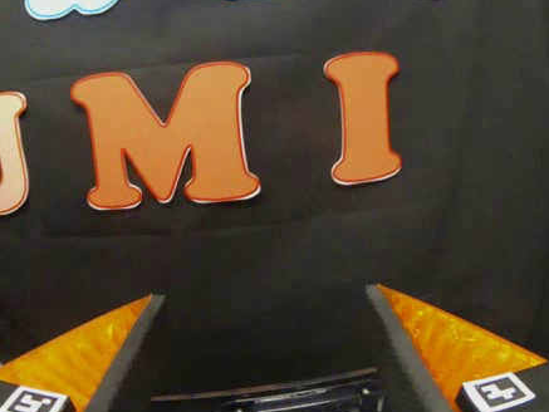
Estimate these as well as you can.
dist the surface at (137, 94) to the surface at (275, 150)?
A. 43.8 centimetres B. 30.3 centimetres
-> B.
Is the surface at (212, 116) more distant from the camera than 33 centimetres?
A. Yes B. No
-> A.
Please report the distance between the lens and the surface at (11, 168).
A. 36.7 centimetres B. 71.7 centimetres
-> B.
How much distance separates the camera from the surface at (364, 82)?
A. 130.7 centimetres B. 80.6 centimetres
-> B.
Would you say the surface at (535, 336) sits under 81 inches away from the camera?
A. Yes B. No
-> A.
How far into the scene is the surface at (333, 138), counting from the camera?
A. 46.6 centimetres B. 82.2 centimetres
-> B.
